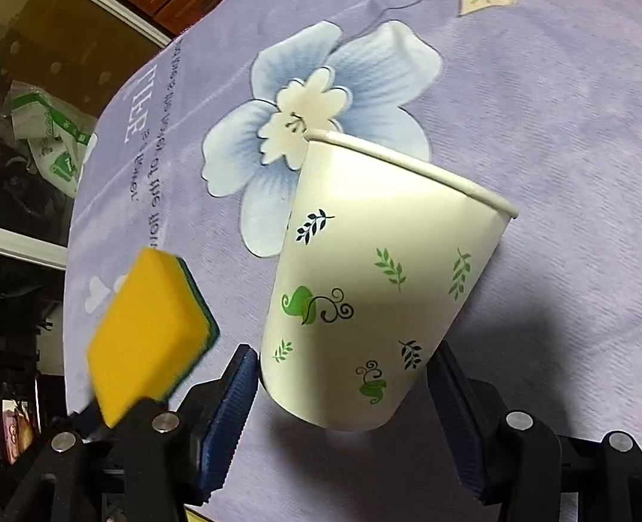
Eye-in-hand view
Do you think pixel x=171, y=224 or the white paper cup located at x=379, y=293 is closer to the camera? white paper cup located at x=379, y=293
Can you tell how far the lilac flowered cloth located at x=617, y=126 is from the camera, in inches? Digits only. 4.4
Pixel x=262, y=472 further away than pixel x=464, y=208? yes
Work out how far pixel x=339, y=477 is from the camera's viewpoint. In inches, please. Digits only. 5.8
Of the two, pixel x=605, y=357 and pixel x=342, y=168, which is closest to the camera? pixel x=342, y=168
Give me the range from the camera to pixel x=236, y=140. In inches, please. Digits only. 9.1
